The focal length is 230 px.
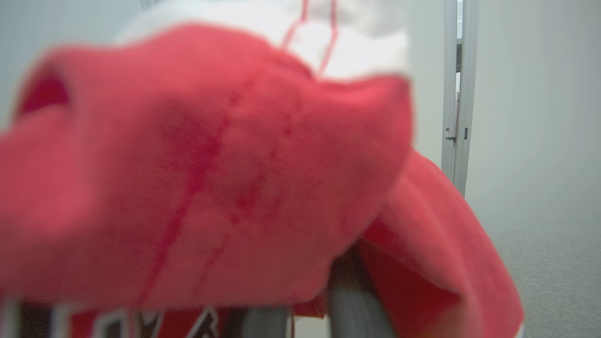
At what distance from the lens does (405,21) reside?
2.147ft

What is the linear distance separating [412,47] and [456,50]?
117mm

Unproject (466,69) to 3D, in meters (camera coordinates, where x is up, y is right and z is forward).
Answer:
(0.282, 0.477, 0.643)

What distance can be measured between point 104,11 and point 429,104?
1.105 m

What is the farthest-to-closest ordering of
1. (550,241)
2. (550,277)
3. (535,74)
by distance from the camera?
(535,74) > (550,241) > (550,277)

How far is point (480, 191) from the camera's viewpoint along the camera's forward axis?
71.8cm

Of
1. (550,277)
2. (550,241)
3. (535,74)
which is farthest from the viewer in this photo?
(535,74)

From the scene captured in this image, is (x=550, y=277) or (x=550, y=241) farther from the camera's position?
(x=550, y=241)

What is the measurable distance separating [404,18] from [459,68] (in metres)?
0.216

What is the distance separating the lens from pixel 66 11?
2.333 ft

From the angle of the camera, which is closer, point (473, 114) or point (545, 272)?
point (545, 272)

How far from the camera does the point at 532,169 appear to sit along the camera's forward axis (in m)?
0.652

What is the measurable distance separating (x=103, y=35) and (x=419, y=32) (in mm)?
1021

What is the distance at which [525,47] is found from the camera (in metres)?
0.580

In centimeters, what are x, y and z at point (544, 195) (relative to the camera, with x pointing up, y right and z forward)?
(-8.4, 73.8, 65.9)

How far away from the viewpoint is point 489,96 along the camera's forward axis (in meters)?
0.640

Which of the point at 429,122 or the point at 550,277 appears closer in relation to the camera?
the point at 550,277

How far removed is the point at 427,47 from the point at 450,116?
0.706 feet

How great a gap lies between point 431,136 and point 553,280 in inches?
19.56

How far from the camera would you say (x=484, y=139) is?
67.4 centimetres

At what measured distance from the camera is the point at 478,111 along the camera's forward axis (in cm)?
65.9

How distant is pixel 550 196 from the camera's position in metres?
0.655

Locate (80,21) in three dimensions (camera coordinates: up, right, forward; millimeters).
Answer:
(501, -753, 740)
